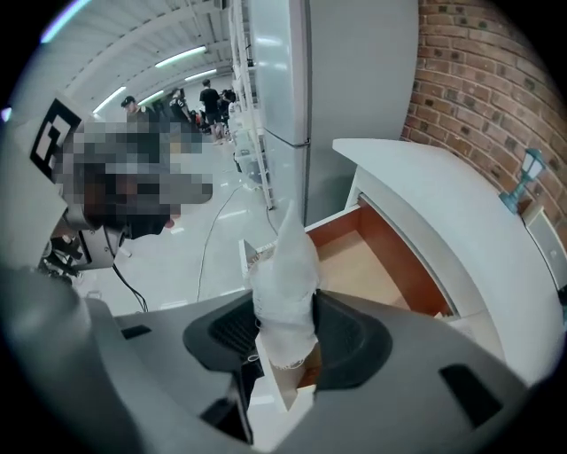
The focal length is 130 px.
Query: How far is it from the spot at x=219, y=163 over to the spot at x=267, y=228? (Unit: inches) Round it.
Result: 75 in
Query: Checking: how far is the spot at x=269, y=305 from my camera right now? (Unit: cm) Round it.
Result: 9 cm
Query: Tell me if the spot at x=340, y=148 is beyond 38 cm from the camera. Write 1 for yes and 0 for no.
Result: 0
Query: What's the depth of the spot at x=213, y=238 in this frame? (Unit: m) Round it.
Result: 1.13 m
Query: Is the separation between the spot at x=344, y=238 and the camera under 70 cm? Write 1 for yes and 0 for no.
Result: 1
